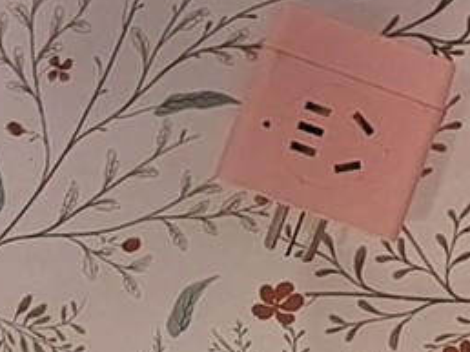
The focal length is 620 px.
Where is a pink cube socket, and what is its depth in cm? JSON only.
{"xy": [336, 124], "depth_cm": 18.4}
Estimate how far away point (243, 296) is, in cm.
23.8
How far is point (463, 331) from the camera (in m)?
0.229
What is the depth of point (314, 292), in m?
0.236
